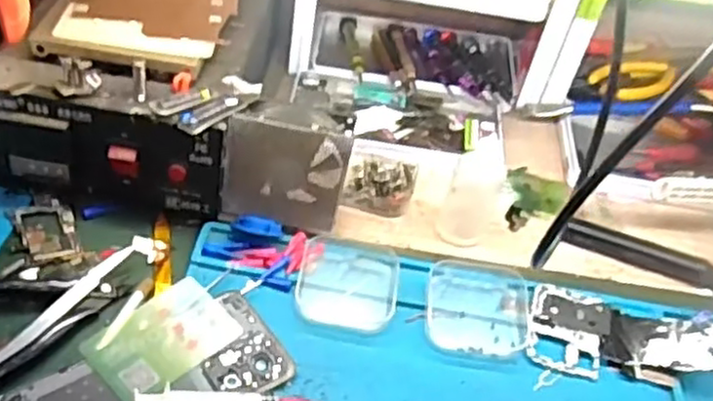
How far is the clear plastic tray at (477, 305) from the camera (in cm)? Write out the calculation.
Opposite edges: (425, 311), (528, 311)
Real size ≈ 6.7 cm
Size in pixels = 528 − 425 = 103 px
Focal length ≈ 720 px
Depth = focal length × real size ÷ size in pixels = 720 × 6.7 ÷ 103 = 46.8 cm
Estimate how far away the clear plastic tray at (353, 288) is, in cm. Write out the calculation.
Opposite edges: (297, 277), (396, 297)
Real size ≈ 6.7 cm
Size in pixels = √((396 − 297)² + (297 − 277)²) = 101 px
Depth = focal length × real size ÷ size in pixels = 720 × 6.7 ÷ 101 = 47.8 cm
